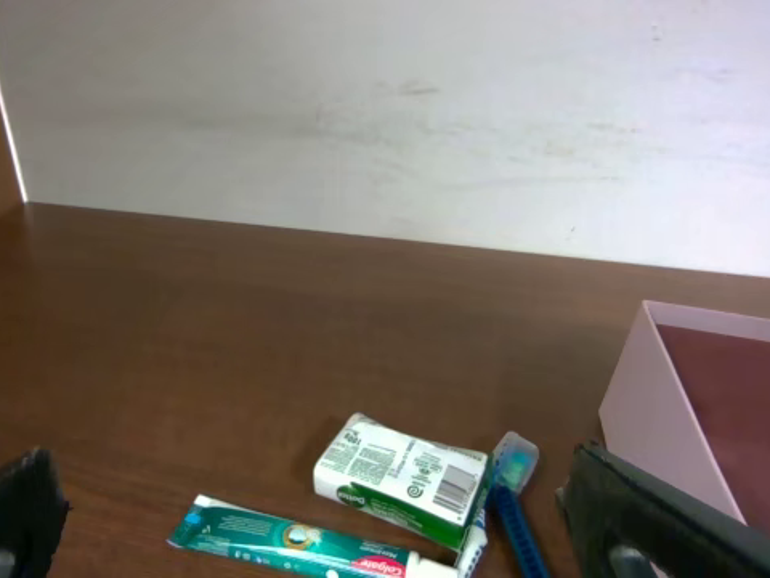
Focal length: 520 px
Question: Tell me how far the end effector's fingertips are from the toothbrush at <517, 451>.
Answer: The gap is 0.258 meters.

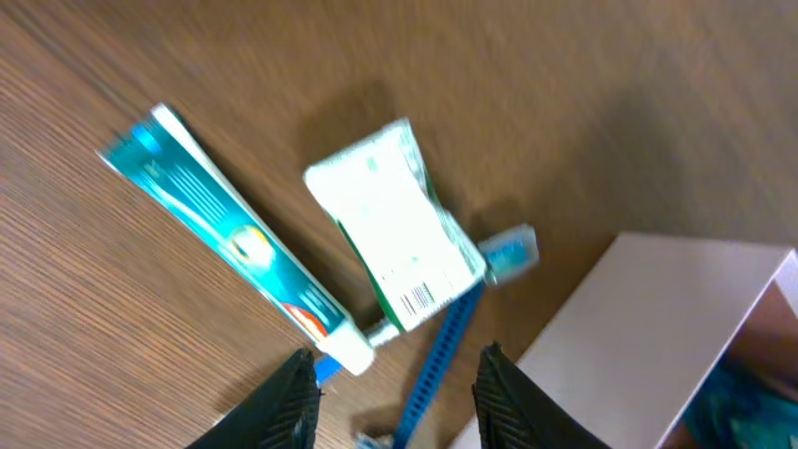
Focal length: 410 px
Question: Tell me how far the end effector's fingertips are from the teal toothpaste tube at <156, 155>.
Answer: The gap is 0.145 meters.

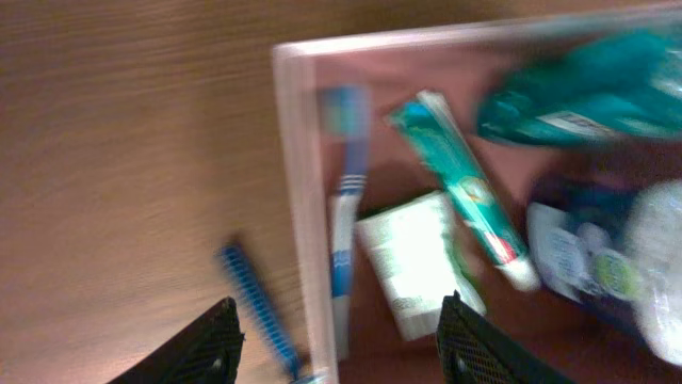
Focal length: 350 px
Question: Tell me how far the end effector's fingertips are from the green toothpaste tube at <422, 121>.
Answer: The gap is 0.161 meters.

